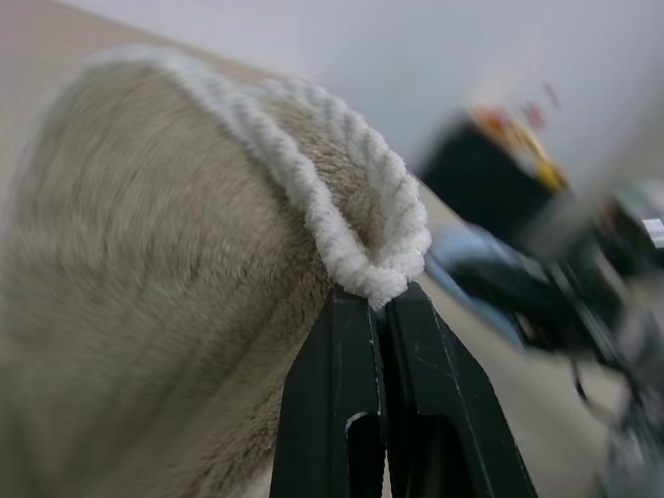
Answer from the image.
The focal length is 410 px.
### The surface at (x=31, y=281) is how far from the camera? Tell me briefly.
The depth is 11.1 cm.

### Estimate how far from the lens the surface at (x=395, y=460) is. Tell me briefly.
Depth: 6.5 cm.

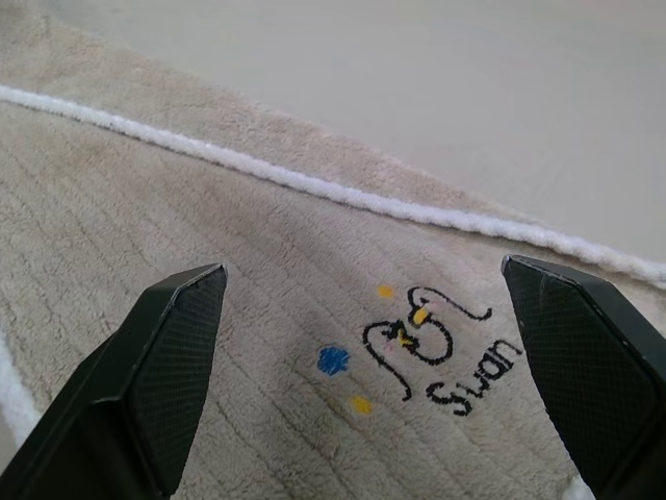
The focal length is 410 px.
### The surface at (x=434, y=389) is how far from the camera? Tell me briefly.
The depth is 13.5 cm.

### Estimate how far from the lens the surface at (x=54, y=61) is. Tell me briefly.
Depth: 26.7 cm.

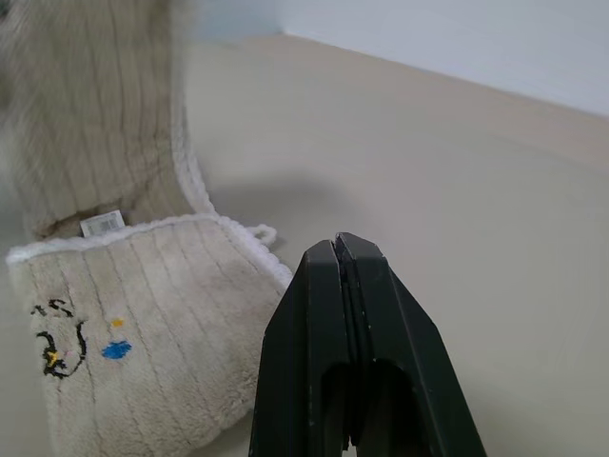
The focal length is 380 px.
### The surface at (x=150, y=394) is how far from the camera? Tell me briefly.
The depth is 14.2 cm.

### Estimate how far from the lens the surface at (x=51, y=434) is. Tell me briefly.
Depth: 13.6 cm.

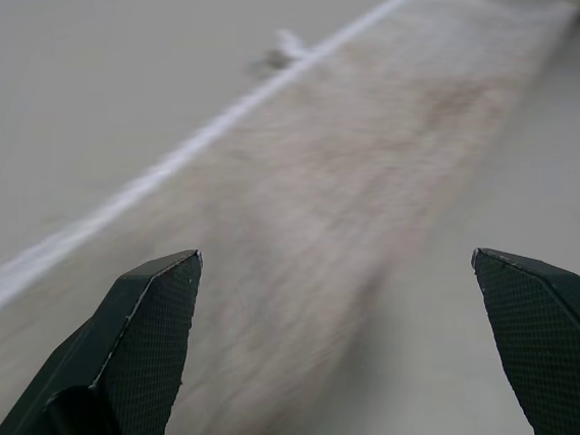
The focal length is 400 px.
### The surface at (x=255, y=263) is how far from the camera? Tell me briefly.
The depth is 14.9 cm.

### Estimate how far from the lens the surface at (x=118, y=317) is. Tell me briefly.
Depth: 6.6 cm.

